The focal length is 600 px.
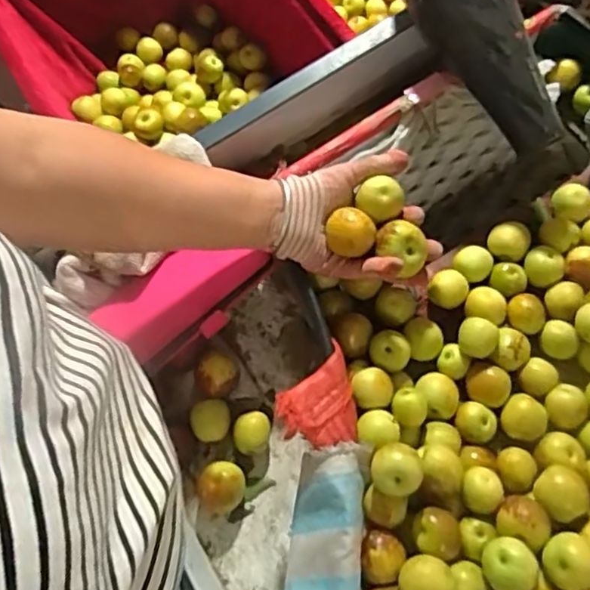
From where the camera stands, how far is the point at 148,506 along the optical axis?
34.9 cm

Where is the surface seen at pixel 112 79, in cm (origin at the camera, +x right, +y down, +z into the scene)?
(-29.1, -34.6, 94.2)

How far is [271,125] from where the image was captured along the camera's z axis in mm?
602

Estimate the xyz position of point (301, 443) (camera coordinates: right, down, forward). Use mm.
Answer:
(6, 133, 568)

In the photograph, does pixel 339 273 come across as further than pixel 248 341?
No

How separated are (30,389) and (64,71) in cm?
79.0

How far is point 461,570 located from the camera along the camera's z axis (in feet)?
1.54

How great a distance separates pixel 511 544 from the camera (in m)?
0.45

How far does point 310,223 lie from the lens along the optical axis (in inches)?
20.16

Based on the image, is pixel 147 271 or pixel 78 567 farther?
pixel 147 271

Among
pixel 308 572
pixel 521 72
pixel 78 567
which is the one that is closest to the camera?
pixel 78 567

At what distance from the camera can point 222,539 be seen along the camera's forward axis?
1.797 feet

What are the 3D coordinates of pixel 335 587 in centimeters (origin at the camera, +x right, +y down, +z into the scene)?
(2.9, 20.3, 44.9)

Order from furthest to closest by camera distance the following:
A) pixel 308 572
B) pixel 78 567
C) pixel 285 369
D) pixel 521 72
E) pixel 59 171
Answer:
1. pixel 285 369
2. pixel 521 72
3. pixel 308 572
4. pixel 59 171
5. pixel 78 567

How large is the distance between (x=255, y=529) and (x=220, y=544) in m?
0.03

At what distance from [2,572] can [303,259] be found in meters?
0.35

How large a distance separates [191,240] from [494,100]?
0.30 m

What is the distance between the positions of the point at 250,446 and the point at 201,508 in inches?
2.54

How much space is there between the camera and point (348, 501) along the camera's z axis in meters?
0.46

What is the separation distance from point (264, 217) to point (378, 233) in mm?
98

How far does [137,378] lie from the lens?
1.342ft

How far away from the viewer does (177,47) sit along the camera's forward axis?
3.153 feet

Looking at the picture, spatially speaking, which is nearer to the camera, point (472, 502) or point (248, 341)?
point (472, 502)
